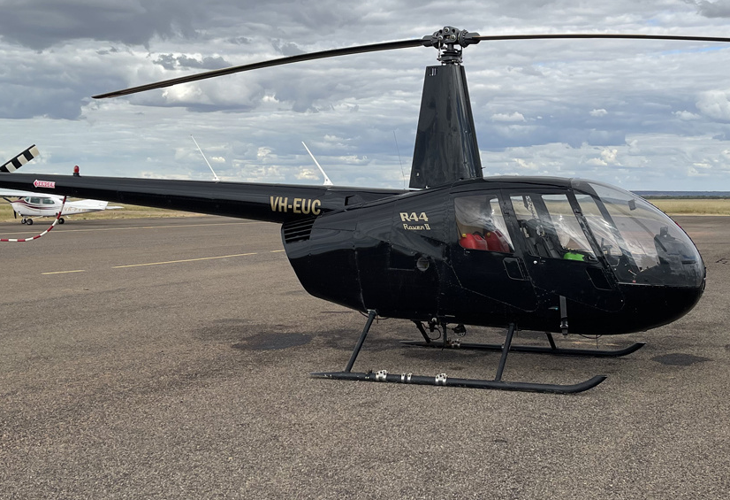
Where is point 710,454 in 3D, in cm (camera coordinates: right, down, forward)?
(219, 130, 510)

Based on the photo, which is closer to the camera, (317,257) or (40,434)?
(40,434)

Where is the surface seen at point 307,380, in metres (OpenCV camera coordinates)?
(-0.51, 1.18, 7.63)

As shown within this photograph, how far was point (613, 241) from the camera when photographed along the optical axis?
701 centimetres

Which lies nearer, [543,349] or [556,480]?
[556,480]

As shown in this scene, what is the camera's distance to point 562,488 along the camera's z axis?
459 cm

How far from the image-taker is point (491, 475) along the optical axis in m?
4.84

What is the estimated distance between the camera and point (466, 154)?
8274 mm

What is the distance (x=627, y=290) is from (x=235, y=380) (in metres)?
3.61

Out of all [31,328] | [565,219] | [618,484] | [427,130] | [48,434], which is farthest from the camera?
[31,328]

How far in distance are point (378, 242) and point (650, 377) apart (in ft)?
9.25

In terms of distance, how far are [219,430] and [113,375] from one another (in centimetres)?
241

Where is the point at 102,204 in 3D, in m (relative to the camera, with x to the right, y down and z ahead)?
(-17.34, -3.05, 57.19)

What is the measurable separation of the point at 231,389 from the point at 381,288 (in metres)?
1.65

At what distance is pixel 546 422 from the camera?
19.7 ft

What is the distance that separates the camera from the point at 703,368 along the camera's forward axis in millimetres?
7742

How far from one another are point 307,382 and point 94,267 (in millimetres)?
13827

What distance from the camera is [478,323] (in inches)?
303

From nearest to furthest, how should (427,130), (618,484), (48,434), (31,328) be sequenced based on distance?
(618,484)
(48,434)
(427,130)
(31,328)

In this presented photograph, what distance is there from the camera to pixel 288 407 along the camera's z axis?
6649mm

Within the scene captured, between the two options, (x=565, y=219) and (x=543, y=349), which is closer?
(x=565, y=219)

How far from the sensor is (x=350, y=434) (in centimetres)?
584

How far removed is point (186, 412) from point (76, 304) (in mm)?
7400
